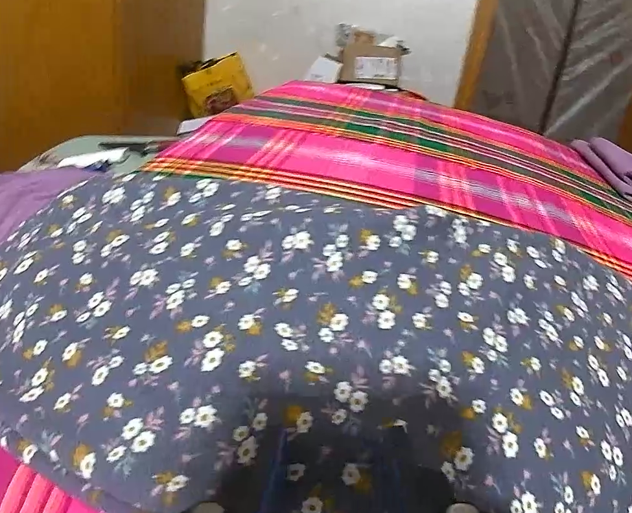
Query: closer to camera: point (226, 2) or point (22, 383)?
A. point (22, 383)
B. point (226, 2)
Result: A
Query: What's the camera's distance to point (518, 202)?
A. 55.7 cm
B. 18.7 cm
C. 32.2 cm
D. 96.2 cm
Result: C
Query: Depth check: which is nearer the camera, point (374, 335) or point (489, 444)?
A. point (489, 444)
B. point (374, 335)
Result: A
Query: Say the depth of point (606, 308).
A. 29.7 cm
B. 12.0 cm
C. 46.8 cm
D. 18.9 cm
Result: D
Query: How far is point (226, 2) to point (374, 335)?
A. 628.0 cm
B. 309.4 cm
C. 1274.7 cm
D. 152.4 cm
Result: D
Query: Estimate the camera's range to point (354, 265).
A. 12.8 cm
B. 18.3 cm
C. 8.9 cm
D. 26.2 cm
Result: B
